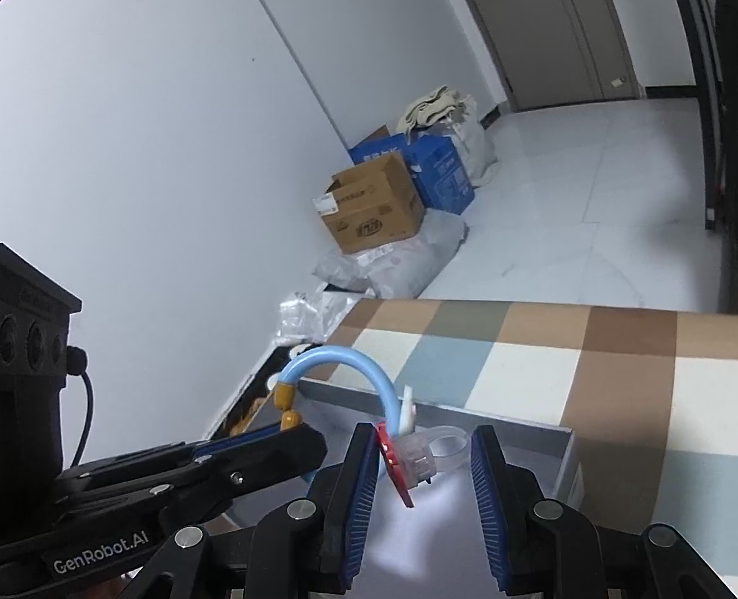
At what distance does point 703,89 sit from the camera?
48.2cm

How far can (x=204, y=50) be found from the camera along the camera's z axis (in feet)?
2.89

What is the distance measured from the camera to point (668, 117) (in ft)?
4.20

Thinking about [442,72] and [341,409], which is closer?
[341,409]

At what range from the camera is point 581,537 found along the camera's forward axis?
0.06 metres

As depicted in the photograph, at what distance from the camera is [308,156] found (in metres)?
1.19

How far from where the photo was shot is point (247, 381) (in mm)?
1067

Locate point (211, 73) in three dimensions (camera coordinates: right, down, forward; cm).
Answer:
(-48.0, -66.2, 91.2)

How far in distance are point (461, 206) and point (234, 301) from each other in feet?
2.75

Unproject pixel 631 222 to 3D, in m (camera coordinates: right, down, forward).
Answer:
(0.724, -0.237, 0.880)

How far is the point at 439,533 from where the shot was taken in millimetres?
163

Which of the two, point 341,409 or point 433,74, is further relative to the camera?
point 433,74

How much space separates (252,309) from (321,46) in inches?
38.01

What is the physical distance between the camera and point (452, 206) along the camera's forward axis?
129.9 centimetres

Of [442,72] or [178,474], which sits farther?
[442,72]

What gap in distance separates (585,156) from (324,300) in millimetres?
1158

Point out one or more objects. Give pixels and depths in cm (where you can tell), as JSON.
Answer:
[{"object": "checked table covering", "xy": [695, 402], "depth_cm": 14.3}, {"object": "clear ring", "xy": [426, 452]}]

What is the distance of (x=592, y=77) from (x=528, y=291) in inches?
68.52
